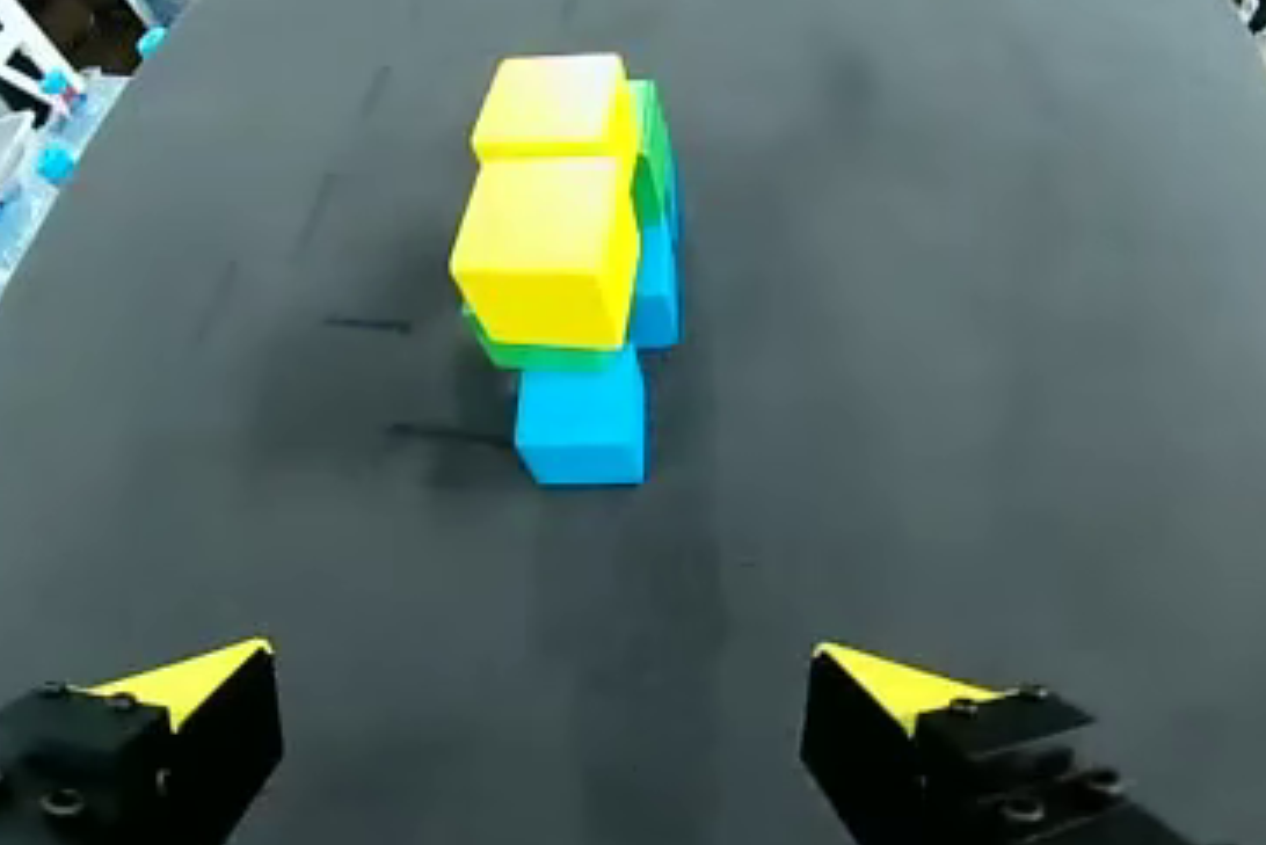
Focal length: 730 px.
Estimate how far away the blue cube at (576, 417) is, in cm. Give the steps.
True size ≈ 3.2 cm
Endpoints: (519, 417), (645, 417)
Apparent size = 645 - 519 = 126 px
Distance = focal length · true size / apparent size = 730 · 3.2 / 126 = 18.5 cm
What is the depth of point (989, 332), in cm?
19.8
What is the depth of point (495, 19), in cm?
32.2
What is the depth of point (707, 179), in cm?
24.8
